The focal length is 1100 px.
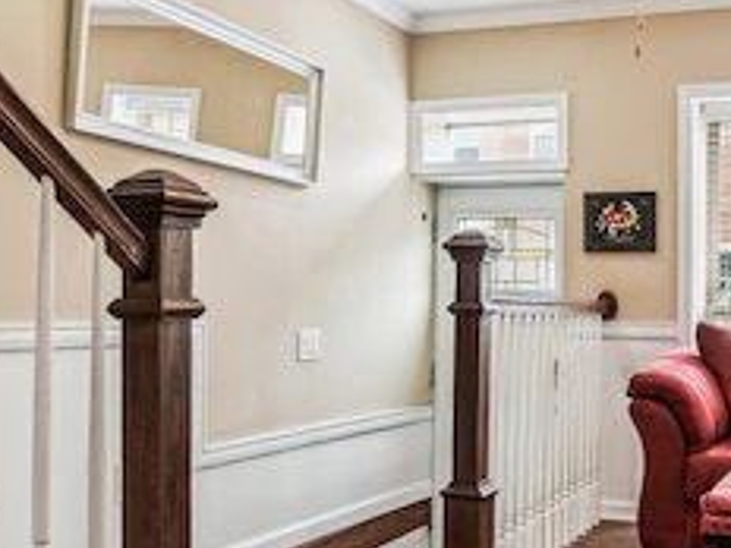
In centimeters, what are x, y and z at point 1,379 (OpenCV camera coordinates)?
(-101, 31, 323)

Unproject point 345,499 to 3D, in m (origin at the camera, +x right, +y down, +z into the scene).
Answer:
(-0.09, 1.01, 4.87)

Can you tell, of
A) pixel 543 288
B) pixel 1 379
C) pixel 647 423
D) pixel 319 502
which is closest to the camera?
pixel 1 379

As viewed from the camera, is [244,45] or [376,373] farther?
[376,373]

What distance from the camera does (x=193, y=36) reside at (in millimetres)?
4126

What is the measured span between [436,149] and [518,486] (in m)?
2.38

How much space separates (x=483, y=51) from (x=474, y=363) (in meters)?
2.64

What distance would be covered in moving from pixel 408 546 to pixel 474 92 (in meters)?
2.30

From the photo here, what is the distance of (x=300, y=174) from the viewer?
15.5 feet

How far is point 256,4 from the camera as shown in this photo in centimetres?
452

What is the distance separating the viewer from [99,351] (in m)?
1.88

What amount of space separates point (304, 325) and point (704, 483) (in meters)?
1.79

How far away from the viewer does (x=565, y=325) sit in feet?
14.8

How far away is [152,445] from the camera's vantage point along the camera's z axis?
1940mm

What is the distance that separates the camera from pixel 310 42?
489 centimetres

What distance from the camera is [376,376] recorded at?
525 centimetres

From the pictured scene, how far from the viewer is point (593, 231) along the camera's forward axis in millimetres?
5344

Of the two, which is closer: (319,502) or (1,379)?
(1,379)

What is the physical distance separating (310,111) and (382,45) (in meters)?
0.88

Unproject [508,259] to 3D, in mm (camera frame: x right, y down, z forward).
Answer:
(751, -66, 5673)

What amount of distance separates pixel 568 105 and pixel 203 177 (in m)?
2.12

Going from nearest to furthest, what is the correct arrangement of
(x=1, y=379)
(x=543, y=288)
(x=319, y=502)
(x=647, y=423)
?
1. (x=1, y=379)
2. (x=647, y=423)
3. (x=319, y=502)
4. (x=543, y=288)

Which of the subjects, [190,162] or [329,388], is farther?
[329,388]
